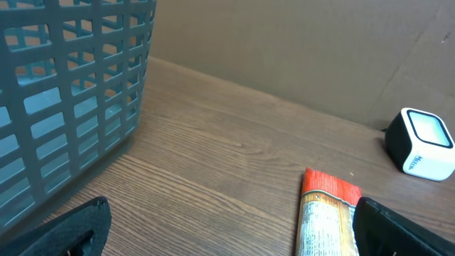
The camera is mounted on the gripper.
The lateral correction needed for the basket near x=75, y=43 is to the left.
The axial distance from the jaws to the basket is 112 millimetres.
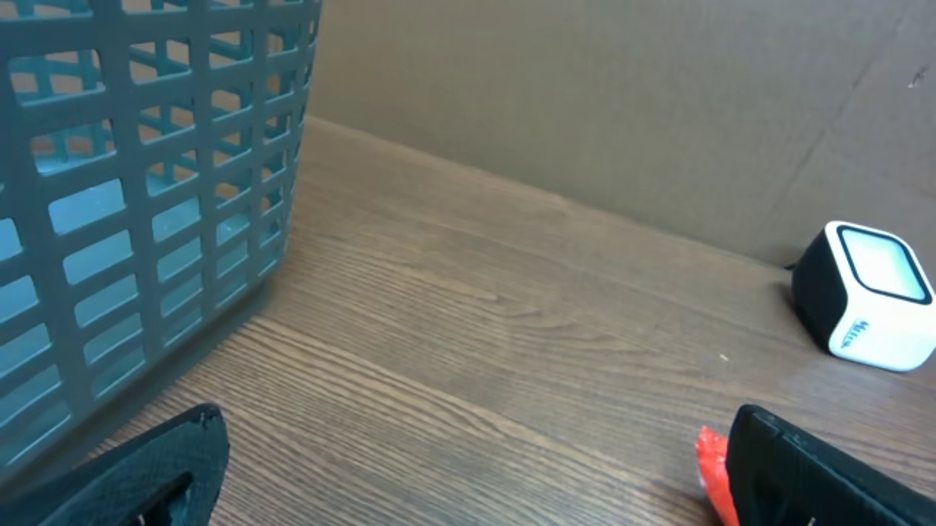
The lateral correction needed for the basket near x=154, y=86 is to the left.
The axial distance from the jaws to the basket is 112 millimetres.
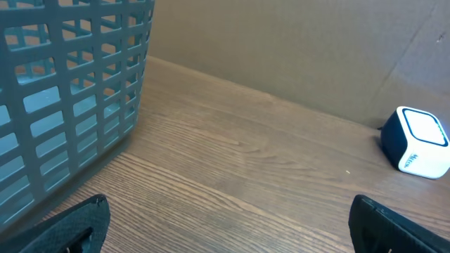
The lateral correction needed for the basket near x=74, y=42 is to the left.
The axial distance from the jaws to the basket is 112 millimetres.
